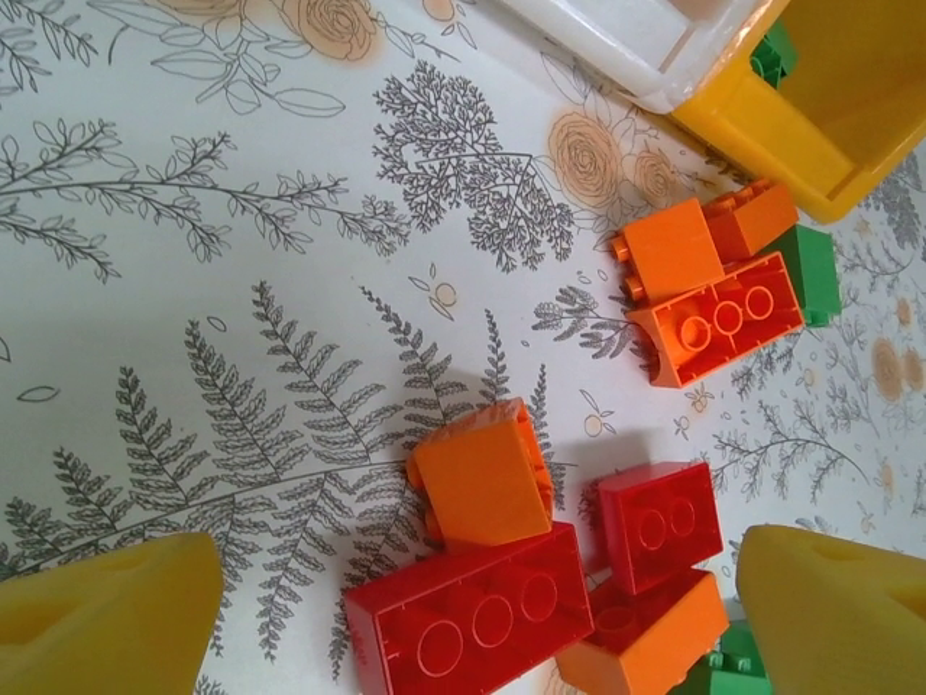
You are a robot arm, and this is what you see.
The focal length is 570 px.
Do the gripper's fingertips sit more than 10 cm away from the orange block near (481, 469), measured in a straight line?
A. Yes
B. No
B.

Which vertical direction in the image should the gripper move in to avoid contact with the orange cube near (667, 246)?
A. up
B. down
B.

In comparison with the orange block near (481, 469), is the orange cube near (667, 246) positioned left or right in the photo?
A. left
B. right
B.

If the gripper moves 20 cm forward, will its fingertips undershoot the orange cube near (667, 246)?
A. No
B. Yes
A.

